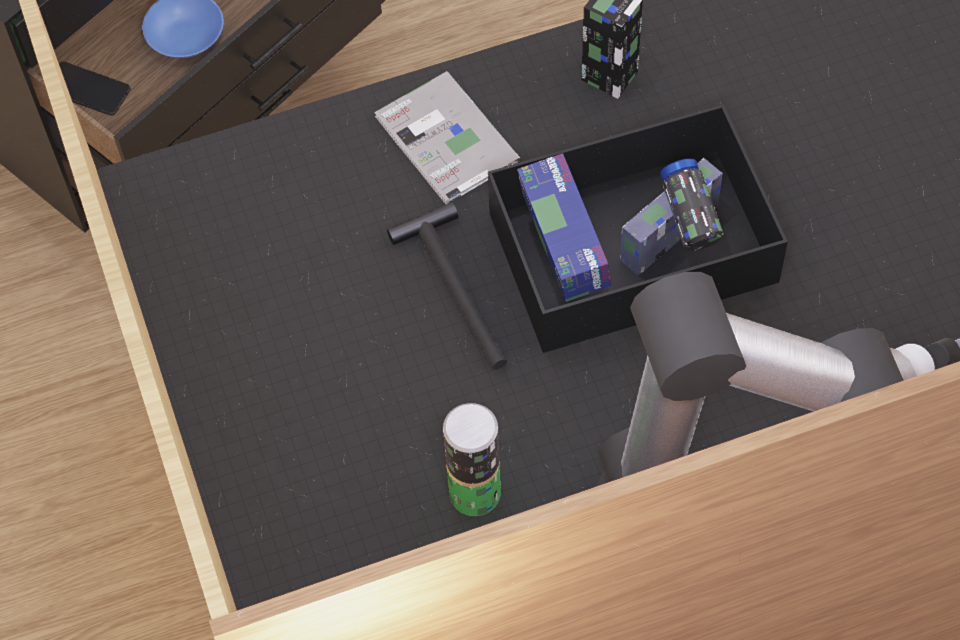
Tell me the distance from the viewpoint to the box at (x=611, y=43). [m] -> 3.08
Say the depth of the book at (x=446, y=137). [m] -> 3.15
Is it the case that the can at (x=471, y=443) is closer to the camera than the spot at (x=477, y=111)? -> yes
Tell me the distance from the viewpoint to the spot at (x=695, y=345). [m] -> 2.36
In this picture, how far from the camera is the spot at (x=446, y=265), in m? -> 3.02
The spot at (x=579, y=4) — depth, in m? -> 4.19
Please estimate how far the box at (x=611, y=43) lies from the spot at (x=695, y=345). [m] -> 0.86
What's the camera depth reading for the spot at (x=573, y=278), in m? -> 2.88
